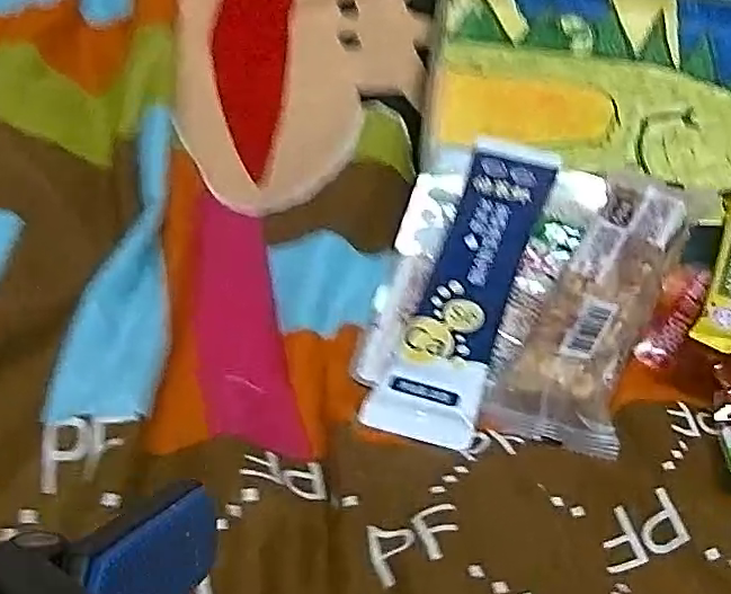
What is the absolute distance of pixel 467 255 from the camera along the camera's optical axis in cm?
38.6

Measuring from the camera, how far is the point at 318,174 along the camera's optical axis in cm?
46.6

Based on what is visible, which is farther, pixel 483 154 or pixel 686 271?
pixel 483 154

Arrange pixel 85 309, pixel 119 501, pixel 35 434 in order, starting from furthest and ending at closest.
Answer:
pixel 85 309
pixel 35 434
pixel 119 501

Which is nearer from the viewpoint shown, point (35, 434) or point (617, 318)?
point (35, 434)

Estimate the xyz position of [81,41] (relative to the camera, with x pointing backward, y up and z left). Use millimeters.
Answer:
(-516, 167, 192)

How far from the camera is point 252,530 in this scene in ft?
0.872

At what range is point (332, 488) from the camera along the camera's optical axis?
0.947 feet

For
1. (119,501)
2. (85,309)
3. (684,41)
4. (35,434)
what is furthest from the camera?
(684,41)

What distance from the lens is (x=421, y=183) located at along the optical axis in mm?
432

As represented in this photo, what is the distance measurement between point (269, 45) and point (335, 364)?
0.870 ft

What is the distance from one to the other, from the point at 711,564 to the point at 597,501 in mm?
53

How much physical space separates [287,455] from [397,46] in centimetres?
33.9

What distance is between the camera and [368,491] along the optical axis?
0.284 metres

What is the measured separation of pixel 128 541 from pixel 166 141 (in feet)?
1.058

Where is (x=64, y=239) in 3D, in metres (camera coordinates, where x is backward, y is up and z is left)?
(-0.367, 0.026, 0.139)

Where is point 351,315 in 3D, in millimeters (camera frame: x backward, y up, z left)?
(-391, -8, 6)

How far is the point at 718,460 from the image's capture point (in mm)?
311

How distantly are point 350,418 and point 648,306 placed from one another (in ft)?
0.469

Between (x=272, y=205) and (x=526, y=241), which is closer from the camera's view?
(x=526, y=241)

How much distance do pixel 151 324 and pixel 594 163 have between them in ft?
0.976

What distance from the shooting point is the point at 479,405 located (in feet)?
1.107

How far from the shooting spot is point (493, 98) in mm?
542
